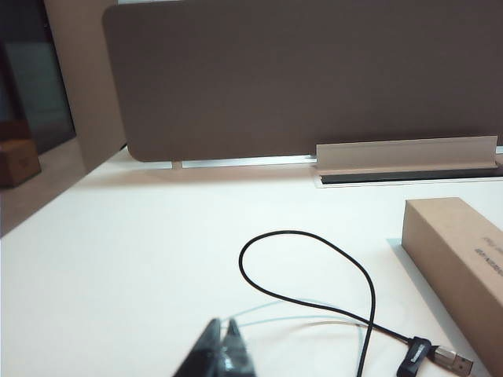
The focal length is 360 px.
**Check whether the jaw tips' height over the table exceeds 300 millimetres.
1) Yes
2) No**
2) No

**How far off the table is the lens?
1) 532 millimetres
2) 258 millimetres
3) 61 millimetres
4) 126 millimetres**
2) 258 millimetres

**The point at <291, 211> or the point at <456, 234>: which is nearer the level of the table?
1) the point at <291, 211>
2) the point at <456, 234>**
1) the point at <291, 211>

